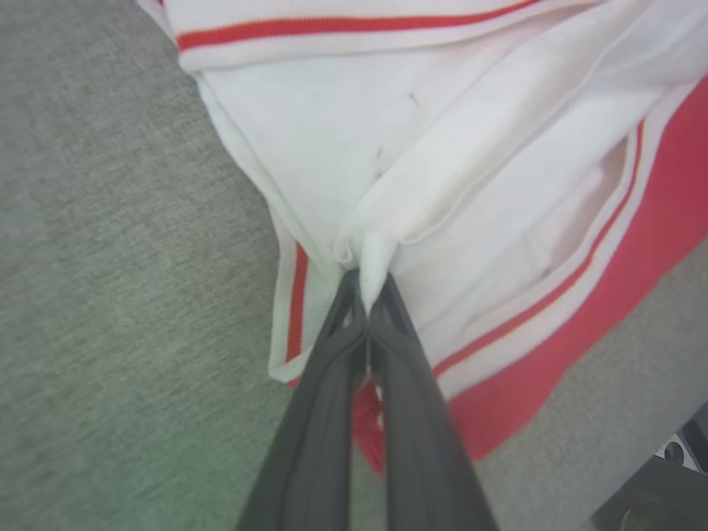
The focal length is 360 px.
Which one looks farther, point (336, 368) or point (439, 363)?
point (439, 363)

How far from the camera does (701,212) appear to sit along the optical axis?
0.382 ft

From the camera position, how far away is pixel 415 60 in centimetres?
10.3

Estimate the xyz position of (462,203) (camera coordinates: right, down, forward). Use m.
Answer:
(0.031, -0.018, 0.100)

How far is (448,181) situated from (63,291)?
10.6 centimetres

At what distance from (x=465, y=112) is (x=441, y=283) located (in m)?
0.050

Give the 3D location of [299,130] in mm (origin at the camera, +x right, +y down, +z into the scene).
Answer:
(-15, -37, 99)

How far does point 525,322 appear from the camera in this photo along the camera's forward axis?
0.106 meters

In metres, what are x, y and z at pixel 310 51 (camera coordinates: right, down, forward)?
(-0.012, -0.059, 0.098)

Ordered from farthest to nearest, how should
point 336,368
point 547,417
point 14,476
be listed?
point 547,417
point 14,476
point 336,368

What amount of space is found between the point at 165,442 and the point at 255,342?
0.114ft

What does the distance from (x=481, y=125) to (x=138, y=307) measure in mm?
107

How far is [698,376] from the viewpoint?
129 mm

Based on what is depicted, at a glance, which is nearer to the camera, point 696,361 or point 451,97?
point 451,97

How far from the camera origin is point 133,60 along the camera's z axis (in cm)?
9.9

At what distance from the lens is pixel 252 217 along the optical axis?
102 mm

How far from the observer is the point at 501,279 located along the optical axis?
0.351 ft

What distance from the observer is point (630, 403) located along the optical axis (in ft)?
0.409

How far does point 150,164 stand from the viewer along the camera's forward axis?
0.099 m

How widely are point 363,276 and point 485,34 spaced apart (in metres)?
0.083

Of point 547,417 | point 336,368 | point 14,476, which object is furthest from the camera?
point 547,417

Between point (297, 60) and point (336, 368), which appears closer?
point (336, 368)

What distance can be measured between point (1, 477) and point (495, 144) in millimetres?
161
